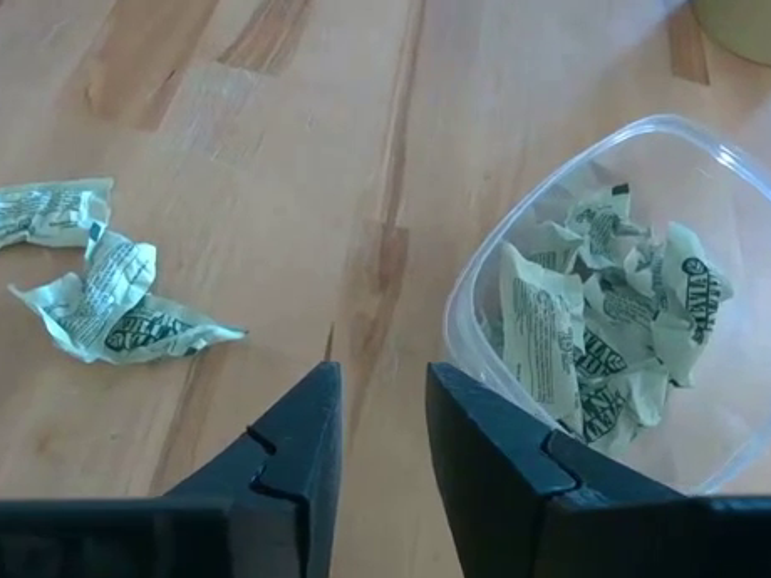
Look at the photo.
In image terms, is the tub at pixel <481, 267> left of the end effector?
Nope
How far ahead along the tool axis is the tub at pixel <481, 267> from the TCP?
Approximately 6.5 cm
